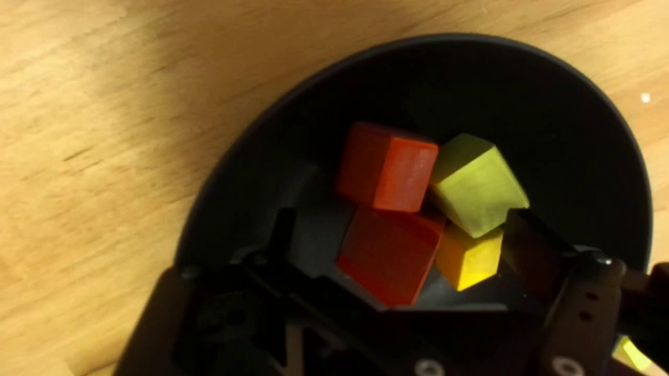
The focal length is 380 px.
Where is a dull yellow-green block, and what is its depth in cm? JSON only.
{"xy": [477, 191], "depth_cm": 15.6}
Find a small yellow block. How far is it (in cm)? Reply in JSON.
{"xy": [468, 255], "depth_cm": 16.3}
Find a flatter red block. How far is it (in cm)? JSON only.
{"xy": [391, 239], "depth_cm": 15.8}
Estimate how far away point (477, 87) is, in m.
0.152
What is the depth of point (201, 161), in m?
0.166
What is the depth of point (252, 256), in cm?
11.4
